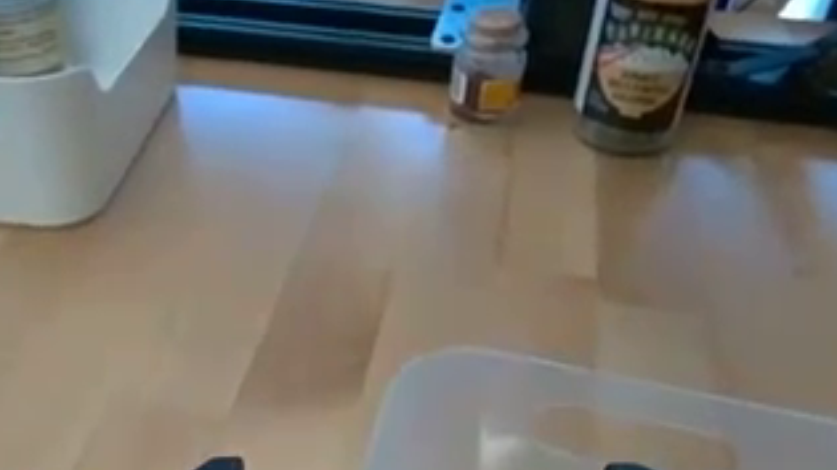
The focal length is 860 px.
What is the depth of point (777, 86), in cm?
51.0
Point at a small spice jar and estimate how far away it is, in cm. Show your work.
Pixel: (490, 62)
Opposite edges: (481, 122), (496, 8)
Apparent size = √((496 − 481)² + (122 − 8)²) = 115 px
Actual size ≈ 6.3 cm
Distance from the camera = focal length × actual size / apparent size = 860 × 6.3 / 115 = 47.1 cm
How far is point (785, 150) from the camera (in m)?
0.49
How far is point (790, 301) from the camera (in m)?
0.39
